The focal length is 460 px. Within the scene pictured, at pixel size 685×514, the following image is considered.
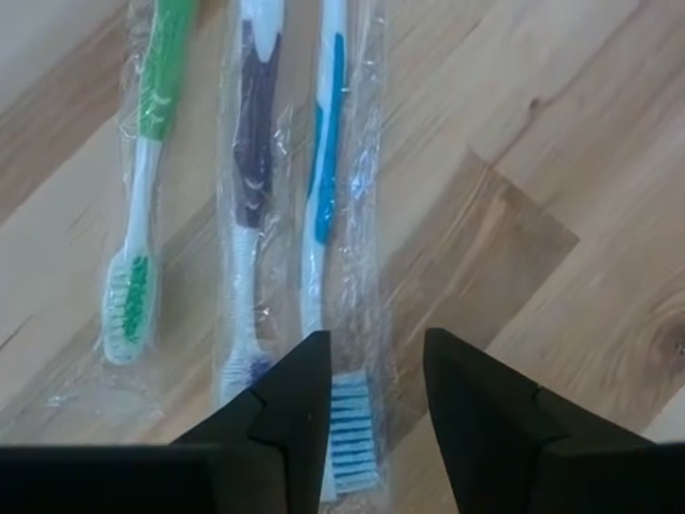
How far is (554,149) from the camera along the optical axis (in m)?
0.14

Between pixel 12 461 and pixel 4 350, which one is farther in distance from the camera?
pixel 4 350

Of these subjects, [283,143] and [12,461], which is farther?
[283,143]

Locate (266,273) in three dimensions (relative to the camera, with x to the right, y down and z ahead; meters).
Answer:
(-0.022, 0.005, 0.131)

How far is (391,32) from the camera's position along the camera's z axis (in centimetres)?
14.6

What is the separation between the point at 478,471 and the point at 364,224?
0.250 ft

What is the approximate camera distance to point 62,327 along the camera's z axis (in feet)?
0.44

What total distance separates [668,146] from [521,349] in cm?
7.4

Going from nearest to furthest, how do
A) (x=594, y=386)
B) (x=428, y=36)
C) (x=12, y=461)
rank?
(x=12, y=461) < (x=594, y=386) < (x=428, y=36)

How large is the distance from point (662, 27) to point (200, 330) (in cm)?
16.6

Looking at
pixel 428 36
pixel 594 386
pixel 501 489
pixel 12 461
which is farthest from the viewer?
pixel 428 36

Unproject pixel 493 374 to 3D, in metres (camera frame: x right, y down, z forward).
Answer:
(0.026, 0.020, 0.080)

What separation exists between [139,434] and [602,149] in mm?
156

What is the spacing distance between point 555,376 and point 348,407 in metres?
0.06

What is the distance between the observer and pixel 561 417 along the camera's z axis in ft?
0.21

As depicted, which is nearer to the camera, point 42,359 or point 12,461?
point 12,461

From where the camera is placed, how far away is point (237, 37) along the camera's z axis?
0.14 metres

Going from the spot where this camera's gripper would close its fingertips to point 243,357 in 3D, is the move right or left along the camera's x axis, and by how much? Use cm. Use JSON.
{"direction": "left", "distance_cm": 3.6}

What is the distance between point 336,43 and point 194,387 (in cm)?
10.9

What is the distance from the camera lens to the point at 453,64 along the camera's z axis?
14.2 centimetres

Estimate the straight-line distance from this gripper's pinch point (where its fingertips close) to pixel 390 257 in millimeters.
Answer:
31

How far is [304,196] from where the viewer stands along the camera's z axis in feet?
0.45

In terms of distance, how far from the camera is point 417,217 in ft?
0.44

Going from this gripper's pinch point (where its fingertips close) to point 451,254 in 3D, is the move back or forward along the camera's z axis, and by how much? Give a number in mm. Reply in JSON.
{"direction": "forward", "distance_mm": 23}

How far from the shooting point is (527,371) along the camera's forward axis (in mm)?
125

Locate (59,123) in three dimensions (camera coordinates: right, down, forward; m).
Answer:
(-0.091, -0.043, 0.147)

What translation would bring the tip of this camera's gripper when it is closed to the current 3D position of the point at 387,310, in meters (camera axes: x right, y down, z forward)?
(0.003, -0.005, 0.021)
